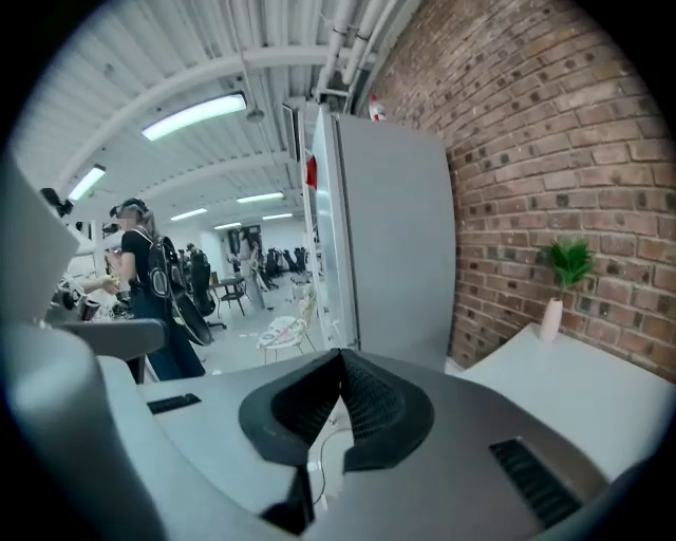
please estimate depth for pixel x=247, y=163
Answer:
That's 2.324 metres.
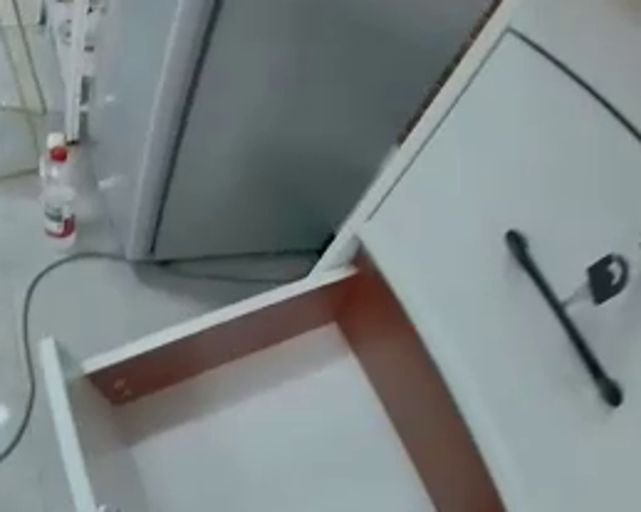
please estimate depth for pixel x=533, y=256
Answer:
That's 0.231 metres.
